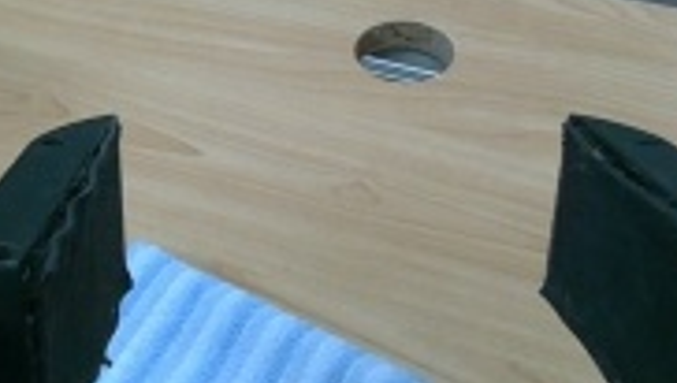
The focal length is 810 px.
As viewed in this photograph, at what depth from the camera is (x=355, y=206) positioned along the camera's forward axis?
0.34 meters

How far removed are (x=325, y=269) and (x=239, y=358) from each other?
2.51 inches

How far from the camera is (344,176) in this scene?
0.35 meters

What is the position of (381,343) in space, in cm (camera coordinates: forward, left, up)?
(29.6, -1.5, -5.4)

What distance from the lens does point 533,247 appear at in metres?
0.33

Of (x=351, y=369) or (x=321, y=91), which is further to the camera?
(x=321, y=91)

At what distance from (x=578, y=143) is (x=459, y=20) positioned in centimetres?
34.1

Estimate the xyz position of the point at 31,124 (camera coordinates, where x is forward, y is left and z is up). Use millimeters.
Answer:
(371, 145, 32)

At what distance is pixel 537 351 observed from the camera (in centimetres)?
29.5

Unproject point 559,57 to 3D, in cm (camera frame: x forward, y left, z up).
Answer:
(40.4, -10.8, 6.7)

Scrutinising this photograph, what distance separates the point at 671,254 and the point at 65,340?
0.06m

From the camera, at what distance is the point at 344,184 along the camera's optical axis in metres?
0.35

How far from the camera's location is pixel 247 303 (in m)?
0.27

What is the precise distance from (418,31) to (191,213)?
0.16 meters

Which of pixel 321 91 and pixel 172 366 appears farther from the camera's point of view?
pixel 321 91

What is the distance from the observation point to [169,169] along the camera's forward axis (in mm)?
353

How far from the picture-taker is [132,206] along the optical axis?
0.34 metres

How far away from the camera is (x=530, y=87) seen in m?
0.39

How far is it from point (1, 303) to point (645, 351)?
0.203ft
